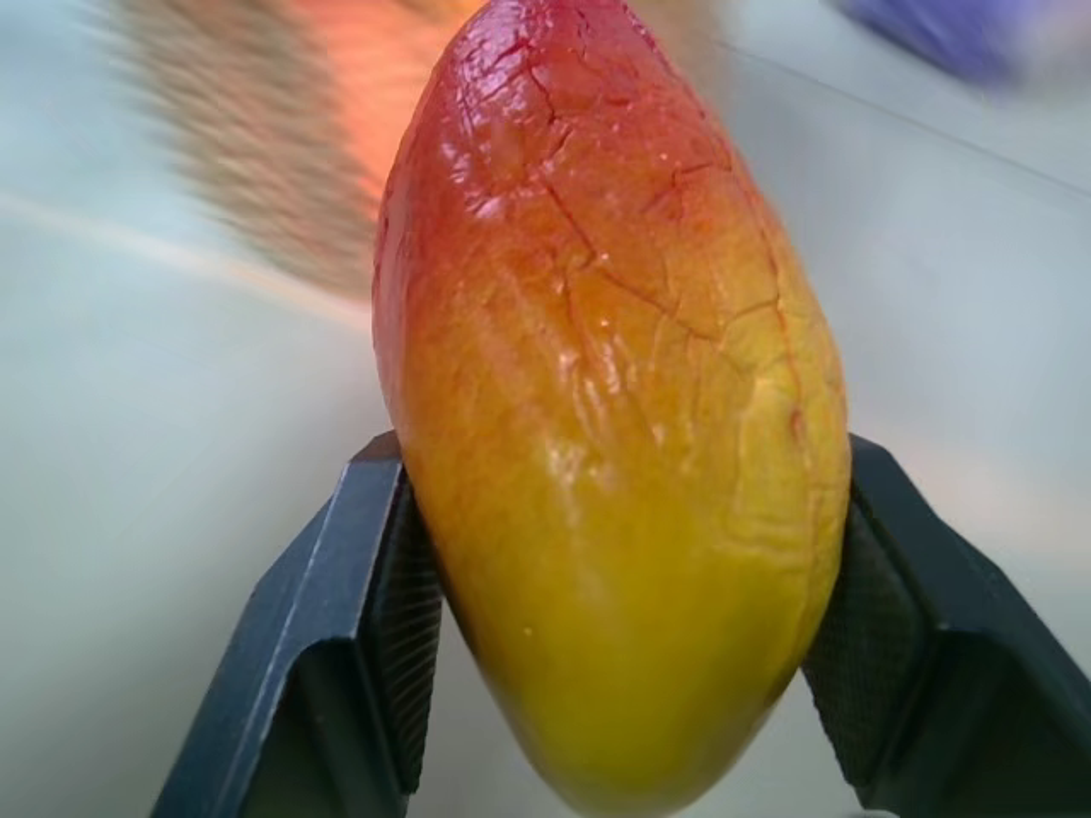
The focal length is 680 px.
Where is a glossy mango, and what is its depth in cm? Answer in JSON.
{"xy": [607, 353], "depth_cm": 5.8}
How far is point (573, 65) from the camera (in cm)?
7.2
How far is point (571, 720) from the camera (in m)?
0.061
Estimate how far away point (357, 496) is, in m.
0.070
